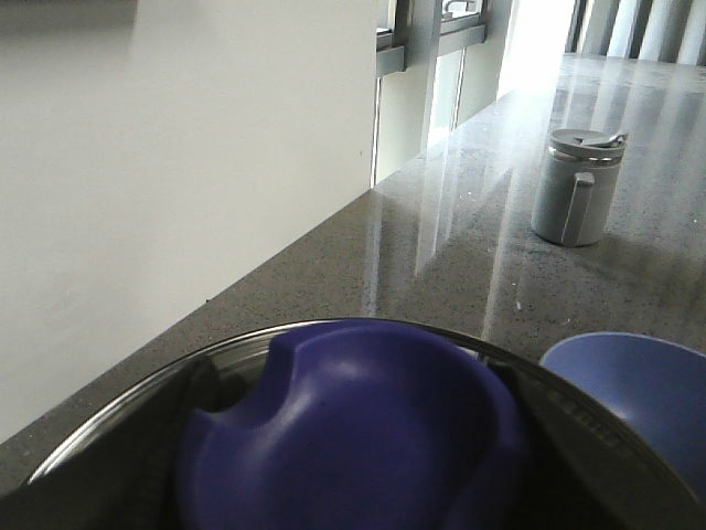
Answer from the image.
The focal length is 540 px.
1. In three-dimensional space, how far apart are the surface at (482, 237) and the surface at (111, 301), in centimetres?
43.1
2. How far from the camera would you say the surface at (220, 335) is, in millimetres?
474
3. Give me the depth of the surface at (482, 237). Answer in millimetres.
671
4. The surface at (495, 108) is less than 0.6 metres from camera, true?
no
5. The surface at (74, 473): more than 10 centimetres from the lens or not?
no
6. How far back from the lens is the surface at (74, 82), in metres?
0.342
